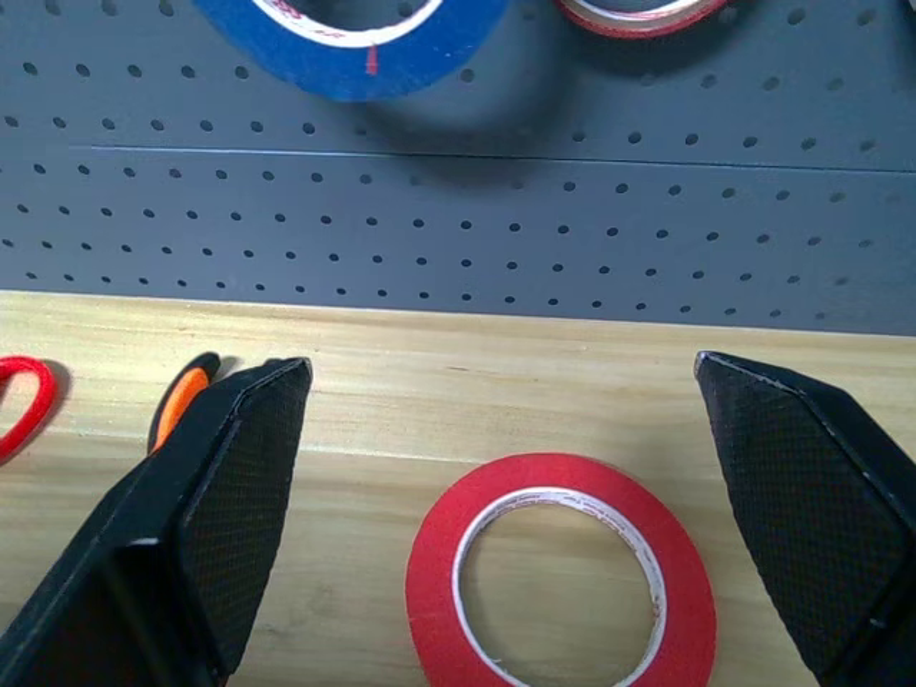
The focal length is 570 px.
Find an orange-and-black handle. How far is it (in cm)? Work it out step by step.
Location: (198, 372)
Edge pixels: (148, 436), (214, 354)
Span in pixels = √((214 − 148)² + (436 − 354)²) = 105 px
Real span ≈ 5.1 cm
Depth = focal length × real span ÷ span in pixels = 570 × 5.1 ÷ 105 = 27.7 cm
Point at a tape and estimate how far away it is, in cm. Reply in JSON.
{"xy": [513, 483], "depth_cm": 23.9}
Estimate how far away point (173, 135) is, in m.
0.263
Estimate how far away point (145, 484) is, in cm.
6.2
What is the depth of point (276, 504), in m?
0.083
